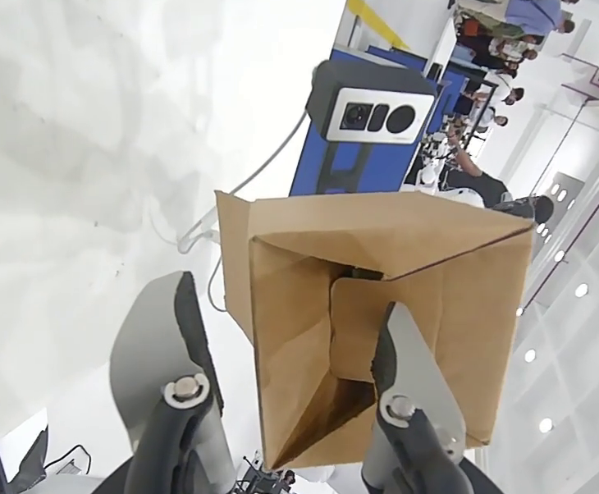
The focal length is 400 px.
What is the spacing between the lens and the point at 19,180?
210 mm

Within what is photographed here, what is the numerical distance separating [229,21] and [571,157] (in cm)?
792.8

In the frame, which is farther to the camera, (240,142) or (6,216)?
(240,142)

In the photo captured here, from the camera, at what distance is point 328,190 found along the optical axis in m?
0.288

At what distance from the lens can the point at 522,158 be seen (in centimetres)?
686.7

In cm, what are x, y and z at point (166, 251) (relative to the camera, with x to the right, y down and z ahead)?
(-12.6, 0.4, 37.2)

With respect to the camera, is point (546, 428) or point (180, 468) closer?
point (180, 468)

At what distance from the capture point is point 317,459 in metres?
0.128

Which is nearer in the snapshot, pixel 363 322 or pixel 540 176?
pixel 363 322

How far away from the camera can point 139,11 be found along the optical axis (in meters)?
0.248

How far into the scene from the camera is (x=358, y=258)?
0.376 feet

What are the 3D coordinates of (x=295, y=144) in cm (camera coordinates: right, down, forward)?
(-0.5, -14.1, 57.6)

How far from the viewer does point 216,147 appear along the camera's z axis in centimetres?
38.8

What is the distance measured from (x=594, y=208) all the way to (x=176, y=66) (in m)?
7.906

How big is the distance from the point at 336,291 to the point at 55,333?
0.240m

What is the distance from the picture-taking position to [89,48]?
8.87 inches

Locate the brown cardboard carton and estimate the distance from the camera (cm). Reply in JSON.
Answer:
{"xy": [441, 258], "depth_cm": 11.6}

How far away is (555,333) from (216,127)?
280.66 inches
